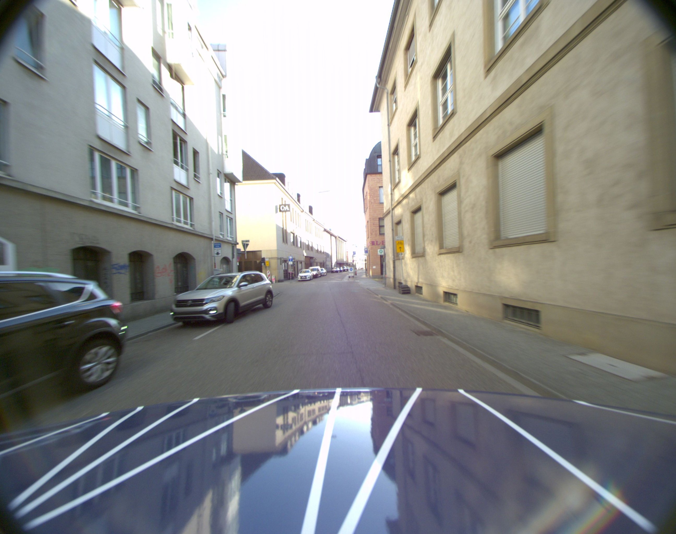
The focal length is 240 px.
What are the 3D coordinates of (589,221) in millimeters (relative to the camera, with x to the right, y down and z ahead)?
(3838, -737, 3639)

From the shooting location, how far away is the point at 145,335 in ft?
22.3

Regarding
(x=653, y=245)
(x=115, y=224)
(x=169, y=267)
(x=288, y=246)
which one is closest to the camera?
(x=653, y=245)

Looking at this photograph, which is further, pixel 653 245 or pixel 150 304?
pixel 150 304

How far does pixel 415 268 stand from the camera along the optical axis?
11169 mm

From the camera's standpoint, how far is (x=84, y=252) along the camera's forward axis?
664 cm

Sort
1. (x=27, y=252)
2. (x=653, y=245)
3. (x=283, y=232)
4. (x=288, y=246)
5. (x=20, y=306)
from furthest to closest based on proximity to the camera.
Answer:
(x=288, y=246)
(x=283, y=232)
(x=27, y=252)
(x=653, y=245)
(x=20, y=306)

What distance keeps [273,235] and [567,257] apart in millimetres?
27525

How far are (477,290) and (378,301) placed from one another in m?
5.28

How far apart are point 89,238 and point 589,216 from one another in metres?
11.1

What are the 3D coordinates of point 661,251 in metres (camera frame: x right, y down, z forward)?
(3.90, -0.22, 2.87)

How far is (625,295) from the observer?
3.25 metres

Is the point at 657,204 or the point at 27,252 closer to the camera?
the point at 657,204

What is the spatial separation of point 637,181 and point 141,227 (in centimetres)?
1212

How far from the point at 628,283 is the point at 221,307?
8248 mm

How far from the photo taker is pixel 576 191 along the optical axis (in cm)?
383

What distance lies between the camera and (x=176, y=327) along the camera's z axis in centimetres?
664

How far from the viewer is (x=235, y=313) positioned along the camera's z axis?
7612 millimetres

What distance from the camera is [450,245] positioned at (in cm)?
818

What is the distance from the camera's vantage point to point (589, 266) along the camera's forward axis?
3.68 meters

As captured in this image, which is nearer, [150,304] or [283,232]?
[150,304]

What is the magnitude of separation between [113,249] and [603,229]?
11423mm

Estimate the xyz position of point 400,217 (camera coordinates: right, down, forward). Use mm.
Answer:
(3364, -2834, 13030)
